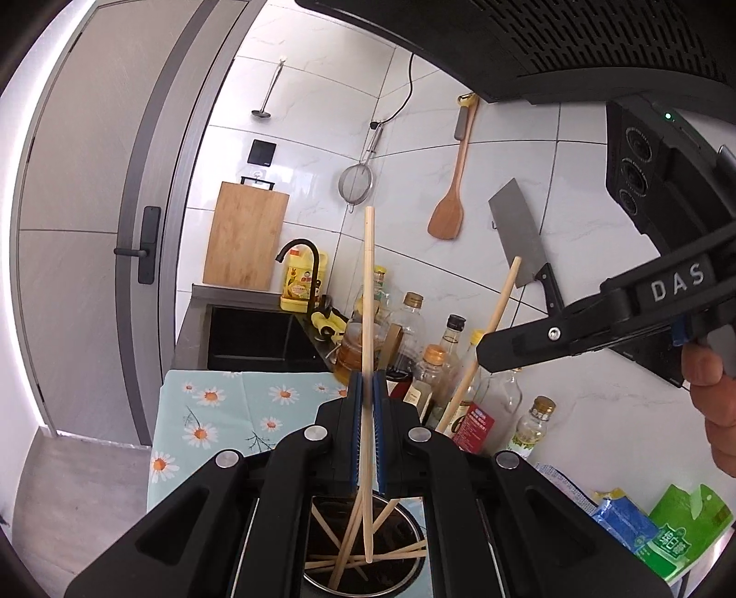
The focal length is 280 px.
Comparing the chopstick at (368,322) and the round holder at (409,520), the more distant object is the round holder.
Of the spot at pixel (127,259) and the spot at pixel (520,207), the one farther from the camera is the spot at pixel (127,259).
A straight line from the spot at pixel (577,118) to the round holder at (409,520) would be 23.7 inches long.
